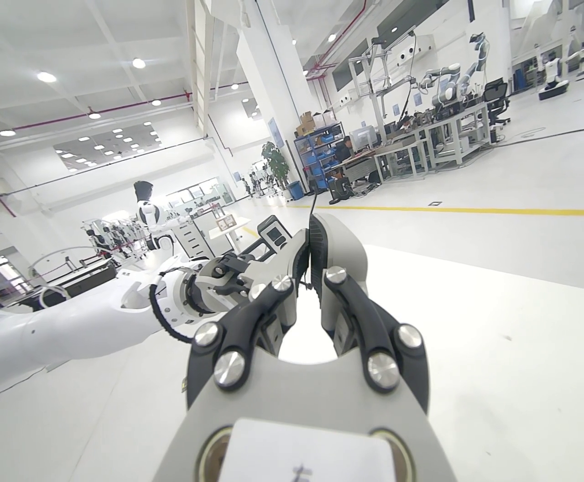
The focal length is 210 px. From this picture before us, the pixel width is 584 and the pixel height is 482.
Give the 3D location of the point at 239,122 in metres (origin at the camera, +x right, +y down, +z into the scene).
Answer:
(-2.265, -3.336, 6.537)

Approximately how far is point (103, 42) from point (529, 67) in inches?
346.30

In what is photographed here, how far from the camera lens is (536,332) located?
34.8 centimetres

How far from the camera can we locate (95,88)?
15.954 feet

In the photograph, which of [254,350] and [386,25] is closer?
[254,350]

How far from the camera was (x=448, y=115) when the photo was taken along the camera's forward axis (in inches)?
130.31

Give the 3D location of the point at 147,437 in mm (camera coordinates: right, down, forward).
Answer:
(-933, 1222, 1165)

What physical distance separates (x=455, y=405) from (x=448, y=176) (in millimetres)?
3552

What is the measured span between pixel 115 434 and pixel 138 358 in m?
0.745

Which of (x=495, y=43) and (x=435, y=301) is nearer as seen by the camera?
(x=435, y=301)

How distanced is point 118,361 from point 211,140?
6259mm

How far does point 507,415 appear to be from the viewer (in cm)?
27.5

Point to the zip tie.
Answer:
[312, 206]

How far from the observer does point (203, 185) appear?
253.95 inches

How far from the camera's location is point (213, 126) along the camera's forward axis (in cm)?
641.8

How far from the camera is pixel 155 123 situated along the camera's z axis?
6.136 m

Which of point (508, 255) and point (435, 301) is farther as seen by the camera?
point (508, 255)

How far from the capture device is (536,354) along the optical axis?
32.2 cm
